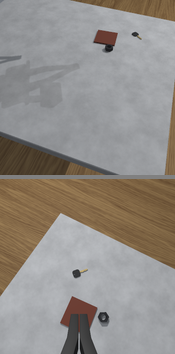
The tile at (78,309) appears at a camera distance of 404mm.
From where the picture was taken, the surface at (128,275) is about 452mm away.
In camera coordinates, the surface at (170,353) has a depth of 395mm.
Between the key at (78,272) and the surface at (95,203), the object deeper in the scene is the surface at (95,203).
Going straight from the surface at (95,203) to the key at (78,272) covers 1141mm.
